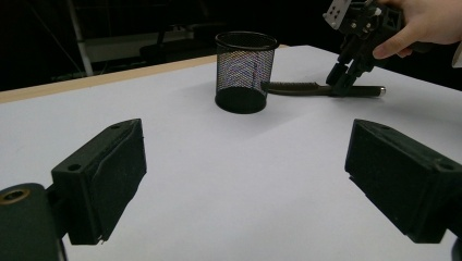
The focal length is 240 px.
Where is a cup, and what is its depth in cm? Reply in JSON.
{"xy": [245, 48], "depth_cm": 29.7}
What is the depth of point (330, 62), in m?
0.590
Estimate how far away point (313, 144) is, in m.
0.308
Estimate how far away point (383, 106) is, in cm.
41.1
